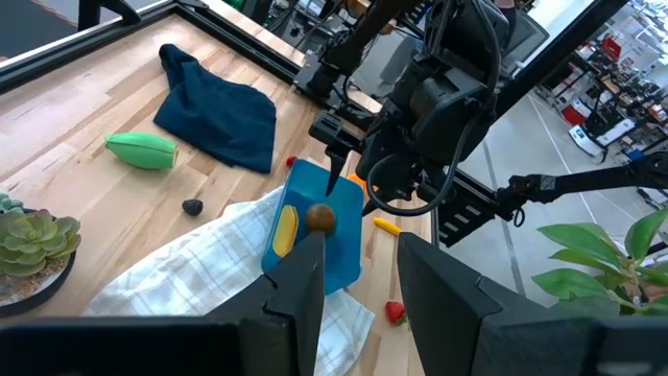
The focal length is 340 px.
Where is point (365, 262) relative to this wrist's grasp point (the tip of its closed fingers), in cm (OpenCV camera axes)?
(4.2, 10.7, 48.5)

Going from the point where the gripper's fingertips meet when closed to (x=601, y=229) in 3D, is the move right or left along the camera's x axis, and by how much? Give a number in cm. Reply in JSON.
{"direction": "right", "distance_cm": 16.6}

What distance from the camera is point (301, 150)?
699 millimetres

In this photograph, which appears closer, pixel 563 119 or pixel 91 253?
pixel 91 253

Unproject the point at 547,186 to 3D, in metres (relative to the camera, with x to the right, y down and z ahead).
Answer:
(0.534, -0.011, 0.848)

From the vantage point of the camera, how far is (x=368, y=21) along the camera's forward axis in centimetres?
63.7

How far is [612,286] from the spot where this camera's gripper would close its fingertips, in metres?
0.181

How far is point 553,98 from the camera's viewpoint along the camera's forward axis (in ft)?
17.720

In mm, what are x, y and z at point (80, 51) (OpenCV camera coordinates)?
(-418, -228, 548)

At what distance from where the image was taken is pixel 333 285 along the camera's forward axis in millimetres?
446

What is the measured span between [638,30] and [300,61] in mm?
5837

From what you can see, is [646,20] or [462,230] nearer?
[462,230]

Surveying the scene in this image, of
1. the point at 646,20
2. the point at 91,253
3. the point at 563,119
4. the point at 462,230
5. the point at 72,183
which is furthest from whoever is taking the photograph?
the point at 563,119

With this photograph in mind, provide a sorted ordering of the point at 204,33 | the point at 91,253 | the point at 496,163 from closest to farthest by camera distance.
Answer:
the point at 91,253
the point at 204,33
the point at 496,163

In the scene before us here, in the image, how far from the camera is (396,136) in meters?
0.387

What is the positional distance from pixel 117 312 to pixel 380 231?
1.486 feet

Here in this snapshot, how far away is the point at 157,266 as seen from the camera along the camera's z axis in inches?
15.41

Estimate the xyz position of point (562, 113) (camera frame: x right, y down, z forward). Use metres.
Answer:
(3.614, -1.238, 5.355)

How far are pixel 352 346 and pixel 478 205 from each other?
0.645 metres

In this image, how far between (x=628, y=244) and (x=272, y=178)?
50.3 cm

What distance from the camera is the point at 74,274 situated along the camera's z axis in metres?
0.363

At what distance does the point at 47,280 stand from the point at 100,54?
443 millimetres

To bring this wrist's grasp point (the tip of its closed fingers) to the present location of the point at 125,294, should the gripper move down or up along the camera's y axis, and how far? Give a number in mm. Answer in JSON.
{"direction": "down", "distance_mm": 90}

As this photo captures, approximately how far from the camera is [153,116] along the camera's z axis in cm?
55.5

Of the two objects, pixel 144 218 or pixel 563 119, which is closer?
pixel 144 218

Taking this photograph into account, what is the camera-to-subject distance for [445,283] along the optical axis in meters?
0.072

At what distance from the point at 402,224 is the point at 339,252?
247 millimetres
